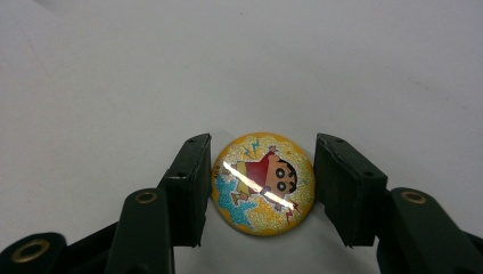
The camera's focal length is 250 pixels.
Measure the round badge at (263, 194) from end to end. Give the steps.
Actual size ≈ 4.1 cm
Edges: (263, 133), (263, 235)
Size in the image = 235 - 133 = 102 px
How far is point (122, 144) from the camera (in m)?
0.118
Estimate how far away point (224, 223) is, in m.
0.103
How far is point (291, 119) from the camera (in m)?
0.123
